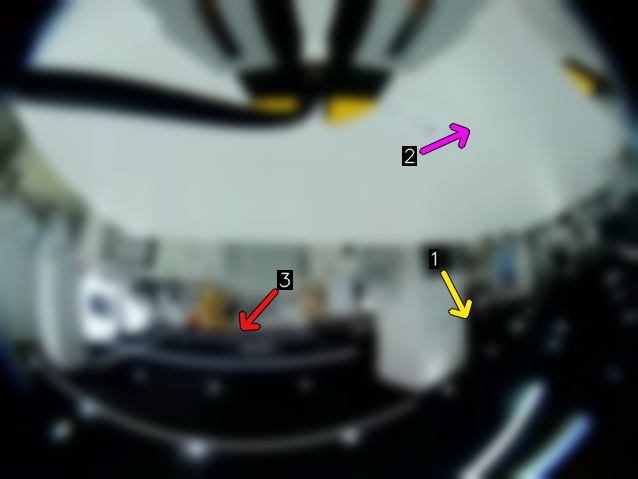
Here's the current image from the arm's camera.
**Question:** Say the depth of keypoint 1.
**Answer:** 8.4 feet

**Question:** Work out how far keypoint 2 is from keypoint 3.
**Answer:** 17.9 feet

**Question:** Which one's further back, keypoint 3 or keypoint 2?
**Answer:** keypoint 3

